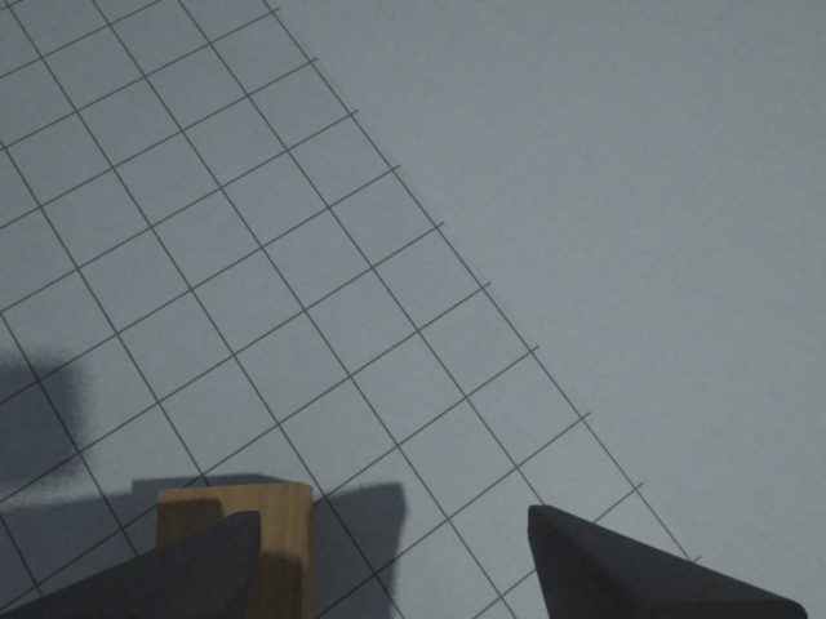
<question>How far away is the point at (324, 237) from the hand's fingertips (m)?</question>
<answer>approximately 0.114 m</answer>
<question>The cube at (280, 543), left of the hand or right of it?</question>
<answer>left</answer>
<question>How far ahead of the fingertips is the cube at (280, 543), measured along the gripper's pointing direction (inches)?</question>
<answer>approximately 0.9 in</answer>
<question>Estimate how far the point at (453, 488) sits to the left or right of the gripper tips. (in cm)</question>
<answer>right by 1.8 cm</answer>
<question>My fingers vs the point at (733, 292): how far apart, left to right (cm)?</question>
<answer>right by 11.9 cm</answer>
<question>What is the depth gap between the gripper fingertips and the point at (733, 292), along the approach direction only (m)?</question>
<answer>approximately 0.093 m</answer>
